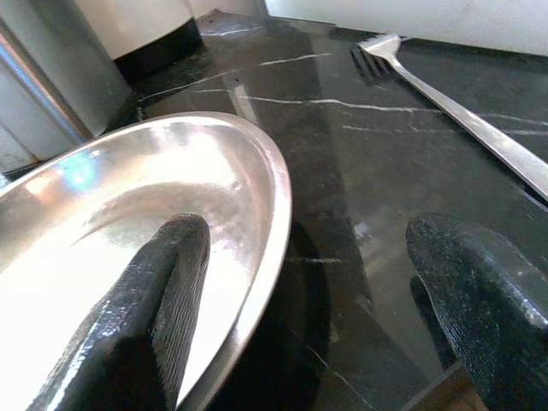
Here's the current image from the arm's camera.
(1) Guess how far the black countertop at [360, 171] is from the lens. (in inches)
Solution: Somewhere near 6.6 in.
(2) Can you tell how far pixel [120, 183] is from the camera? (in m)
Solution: That's 0.214 m.
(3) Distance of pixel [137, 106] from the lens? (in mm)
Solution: Maybe 343 mm.
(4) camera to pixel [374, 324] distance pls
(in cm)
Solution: I'd say 11.1 cm.
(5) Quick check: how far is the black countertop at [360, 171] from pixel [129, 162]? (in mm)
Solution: Around 140 mm.
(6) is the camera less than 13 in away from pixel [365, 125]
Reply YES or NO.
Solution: YES
